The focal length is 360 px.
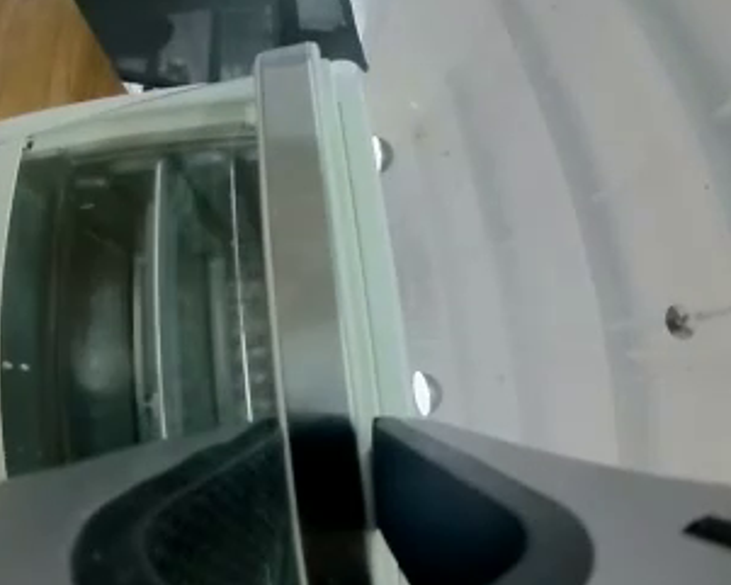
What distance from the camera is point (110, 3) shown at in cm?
48.0

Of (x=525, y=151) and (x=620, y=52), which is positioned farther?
(x=525, y=151)

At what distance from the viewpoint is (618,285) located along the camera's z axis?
9.291ft

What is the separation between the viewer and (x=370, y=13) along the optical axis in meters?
3.508

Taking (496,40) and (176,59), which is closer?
(176,59)

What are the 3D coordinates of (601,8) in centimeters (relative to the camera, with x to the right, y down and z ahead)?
(200.2, -221.2, 221.4)

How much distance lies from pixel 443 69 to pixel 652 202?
10.933ft

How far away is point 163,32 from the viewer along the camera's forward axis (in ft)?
1.754

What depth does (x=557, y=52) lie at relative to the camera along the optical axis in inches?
111.71

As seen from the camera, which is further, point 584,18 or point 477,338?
point 477,338

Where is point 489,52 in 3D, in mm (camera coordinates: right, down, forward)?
(1519, -2750, 3663)

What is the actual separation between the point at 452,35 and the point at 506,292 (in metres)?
3.221

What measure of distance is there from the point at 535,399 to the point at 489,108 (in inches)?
132.54

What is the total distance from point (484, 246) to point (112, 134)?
15.476ft

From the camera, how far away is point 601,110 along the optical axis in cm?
261.2

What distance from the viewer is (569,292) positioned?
335.0 cm

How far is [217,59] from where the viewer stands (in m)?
0.581
